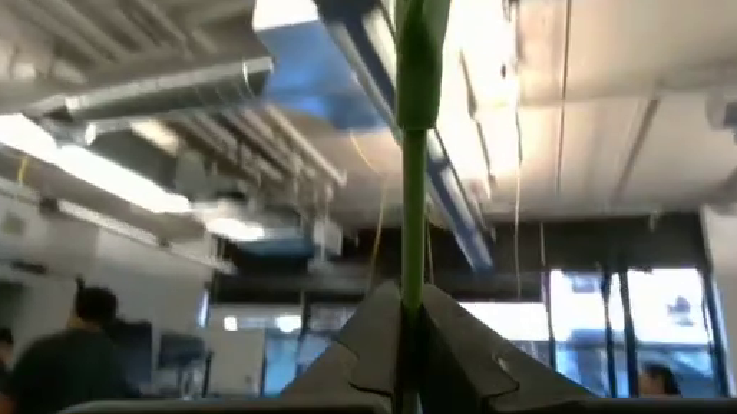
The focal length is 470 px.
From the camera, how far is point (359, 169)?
4111 mm

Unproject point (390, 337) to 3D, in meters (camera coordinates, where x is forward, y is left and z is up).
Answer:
(0.075, -0.004, -0.021)

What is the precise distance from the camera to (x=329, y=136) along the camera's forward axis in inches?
143.64

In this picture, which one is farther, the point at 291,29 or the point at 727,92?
the point at 727,92

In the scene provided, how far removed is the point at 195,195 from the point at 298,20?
2.246 m

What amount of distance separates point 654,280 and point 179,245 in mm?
4632

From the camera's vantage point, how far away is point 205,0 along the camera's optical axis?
7.609 feet

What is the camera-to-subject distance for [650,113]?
10.323 ft

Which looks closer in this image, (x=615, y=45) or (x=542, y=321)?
(x=615, y=45)

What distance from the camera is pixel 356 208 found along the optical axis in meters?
4.820

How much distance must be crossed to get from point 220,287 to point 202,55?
3.337 meters

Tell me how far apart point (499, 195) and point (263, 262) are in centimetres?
268.7

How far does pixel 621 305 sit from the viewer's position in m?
4.250

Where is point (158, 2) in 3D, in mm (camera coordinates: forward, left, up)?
(2330, 1048, 1021)

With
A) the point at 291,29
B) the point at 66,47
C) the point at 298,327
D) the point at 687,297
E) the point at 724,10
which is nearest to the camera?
the point at 291,29

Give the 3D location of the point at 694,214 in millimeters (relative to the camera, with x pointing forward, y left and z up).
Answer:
(4420, -3112, -70)

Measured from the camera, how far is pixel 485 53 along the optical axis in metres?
2.622

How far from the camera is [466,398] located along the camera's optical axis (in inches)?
2.49

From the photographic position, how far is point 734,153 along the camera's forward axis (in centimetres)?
353.5

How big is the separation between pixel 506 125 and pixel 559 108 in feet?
1.159

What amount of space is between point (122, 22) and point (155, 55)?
0.728ft

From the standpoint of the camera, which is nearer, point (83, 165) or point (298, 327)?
point (83, 165)

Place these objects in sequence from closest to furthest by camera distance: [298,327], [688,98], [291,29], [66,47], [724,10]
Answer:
[291,29], [724,10], [66,47], [688,98], [298,327]
